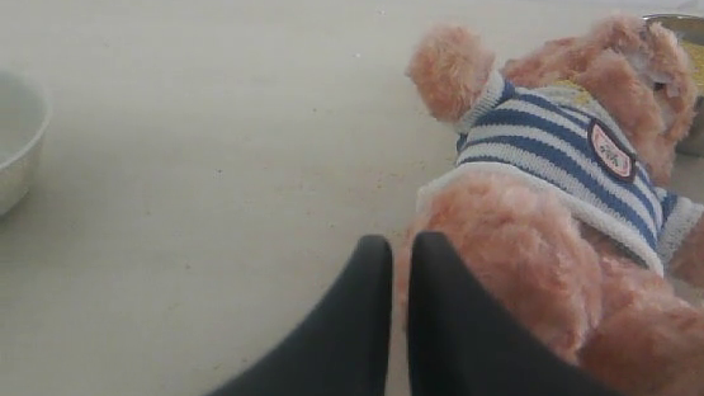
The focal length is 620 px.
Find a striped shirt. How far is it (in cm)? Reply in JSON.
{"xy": [551, 136], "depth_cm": 29.9}
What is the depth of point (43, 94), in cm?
37.1
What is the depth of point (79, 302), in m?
0.317
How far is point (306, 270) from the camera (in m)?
0.345
